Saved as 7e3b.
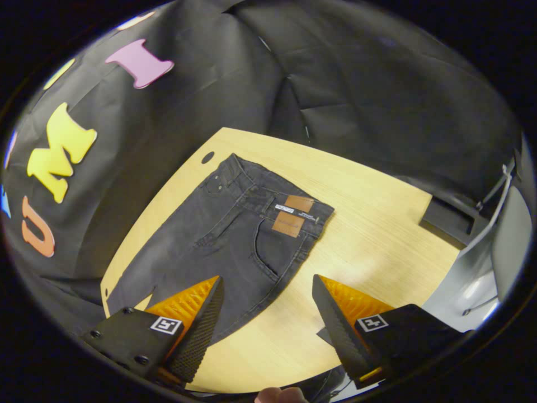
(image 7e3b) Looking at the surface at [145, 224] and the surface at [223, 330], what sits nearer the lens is the surface at [223, 330].
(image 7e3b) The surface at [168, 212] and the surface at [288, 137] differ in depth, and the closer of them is the surface at [168, 212].
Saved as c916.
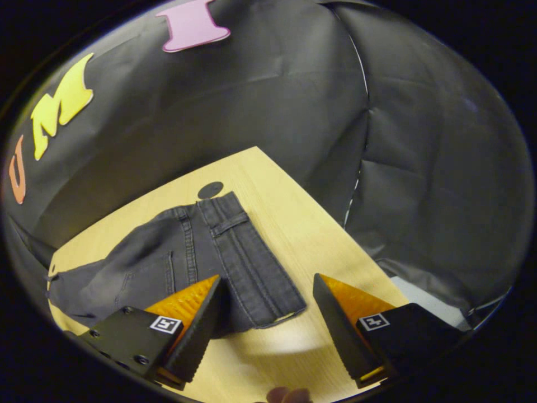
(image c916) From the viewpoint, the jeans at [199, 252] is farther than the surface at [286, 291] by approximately 5 cm.
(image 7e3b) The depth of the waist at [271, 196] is 30 cm.
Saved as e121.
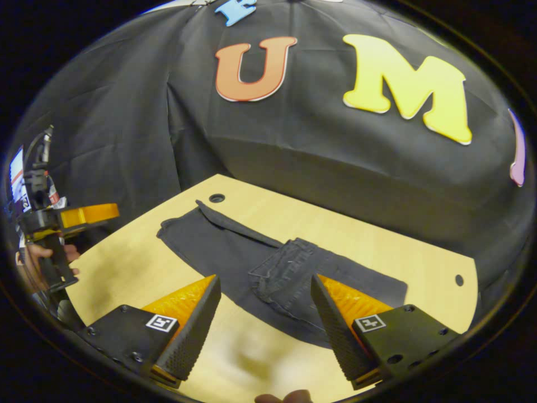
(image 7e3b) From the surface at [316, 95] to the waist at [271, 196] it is 67 cm.
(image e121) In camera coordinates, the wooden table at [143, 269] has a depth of 31 cm.
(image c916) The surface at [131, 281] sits 16 cm from the camera.
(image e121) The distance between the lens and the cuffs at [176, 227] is 44 cm.
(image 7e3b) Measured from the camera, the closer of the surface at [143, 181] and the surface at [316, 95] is the surface at [143, 181].
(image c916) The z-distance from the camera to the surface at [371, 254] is 78 cm.
